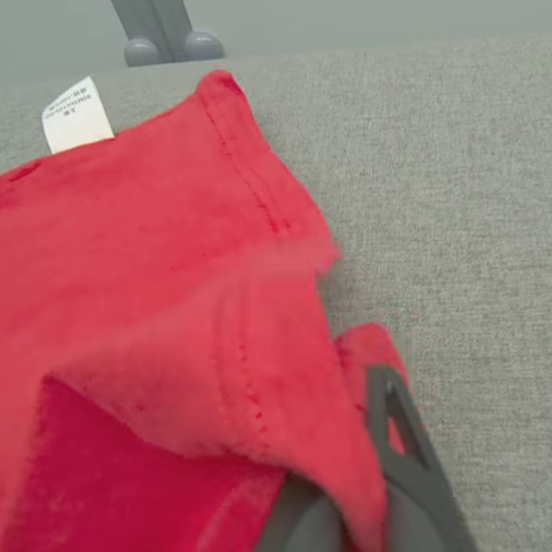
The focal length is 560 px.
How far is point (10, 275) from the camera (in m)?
0.199
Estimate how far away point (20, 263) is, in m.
0.202
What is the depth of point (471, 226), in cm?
19.8
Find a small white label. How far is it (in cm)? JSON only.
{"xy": [76, 121], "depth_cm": 23.5}
